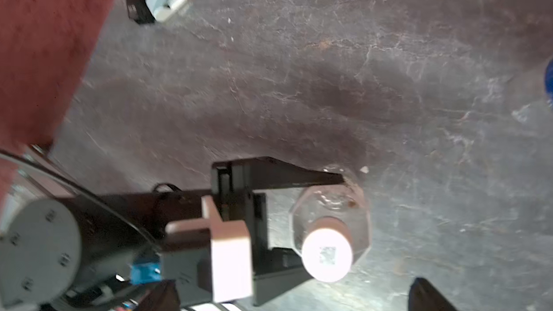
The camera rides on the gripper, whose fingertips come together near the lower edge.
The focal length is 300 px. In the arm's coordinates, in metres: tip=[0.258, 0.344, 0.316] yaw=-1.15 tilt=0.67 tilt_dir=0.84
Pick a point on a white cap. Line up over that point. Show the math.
White cap: pixel (328, 247)
Spot straight below the gripper: (334, 242)
Error right in the image ≈ -0.004 m
Error up in the image ≈ -0.002 m
Image right, in the arm's axes = (cos(yaw), sin(yaw)) = (cos(-1.15), sin(-1.15)) = (0.408, -0.913)
Image up, in the arm's axes = (-sin(yaw), cos(yaw)) = (0.913, 0.408)
Move = error right × image right + error up × image up = -0.004 × (0.408, -0.913) + (-0.002) × (0.913, 0.408) = (-0.003, 0.003) m
Goal = tip + move = (0.258, 0.344) + (-0.003, 0.003) = (0.255, 0.347) m
Length of the move = √((-0.003)² + 0.003²) = 0.004 m
Lined up before the move (within 0.02 m)? 0.004 < 0.02, so yes
